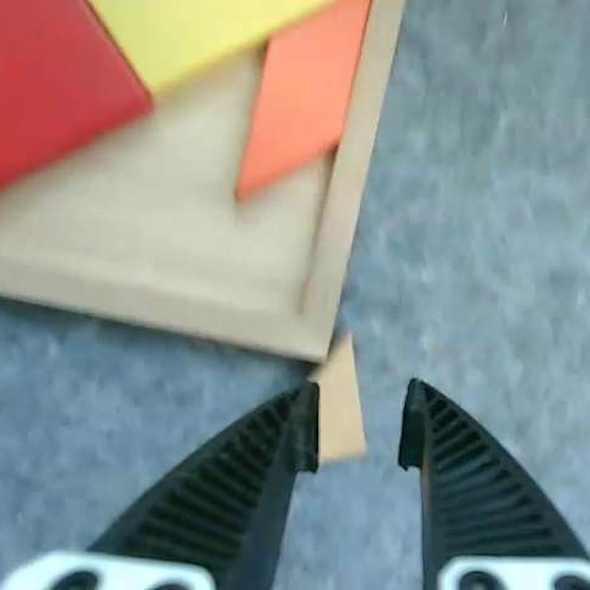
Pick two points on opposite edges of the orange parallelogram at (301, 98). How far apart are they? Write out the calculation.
Physical size ~ 2.6 cm
Opposite edges: (259, 89), (346, 109)
Size in the image = sqrt((346 - 259)**2 + (109 - 89)**2) = 89 px
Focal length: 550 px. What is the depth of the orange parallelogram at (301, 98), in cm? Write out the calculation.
Depth = focal length * physical size / size in the image = 550 * 2.6 / 89 = 16.1 cm
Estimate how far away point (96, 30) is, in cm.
15.0
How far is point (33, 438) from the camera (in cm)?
14.9
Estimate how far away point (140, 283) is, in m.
0.155
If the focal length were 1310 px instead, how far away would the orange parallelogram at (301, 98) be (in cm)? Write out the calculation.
Depth = focal length * physical size / size in the image = 1310 * 2.6 / 89 = 38.3 cm
